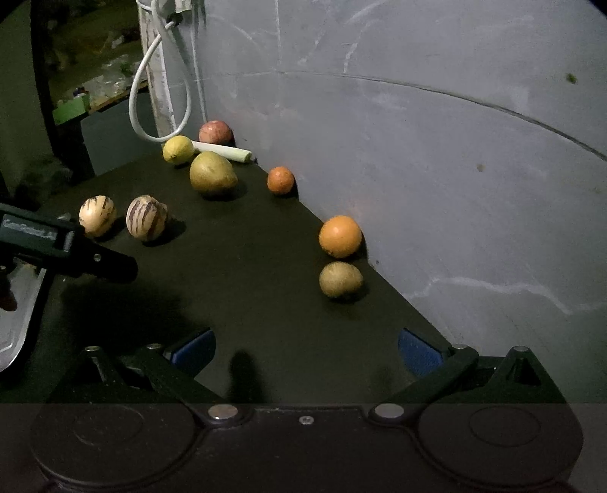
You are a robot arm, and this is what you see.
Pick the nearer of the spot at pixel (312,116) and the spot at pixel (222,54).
the spot at pixel (312,116)
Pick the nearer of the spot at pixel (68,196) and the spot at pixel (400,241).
the spot at pixel (400,241)
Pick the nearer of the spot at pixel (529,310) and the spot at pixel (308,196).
the spot at pixel (529,310)
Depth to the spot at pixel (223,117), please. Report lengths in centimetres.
53.6 centimetres
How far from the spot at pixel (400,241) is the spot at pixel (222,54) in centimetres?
47.5 centimetres
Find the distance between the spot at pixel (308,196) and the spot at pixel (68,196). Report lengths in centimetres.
52.4 centimetres
